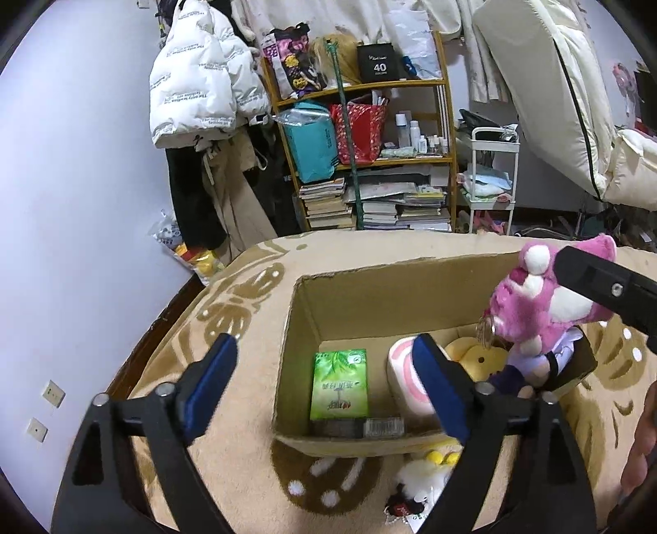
In this image, the depth of point (528,357) is roughly 13 cm.
In this image, the depth of point (477,388) is roughly 7 cm.
In this image, the depth of point (483,180) is roughly 78 cm.
In this image, the depth of point (356,465) is roughly 18 cm.
In this image, the depth of point (320,367) is roughly 24 cm.
In this image, the depth of point (338,212) is roughly 109 cm.
Point (273,323) sits 36 cm from the camera.
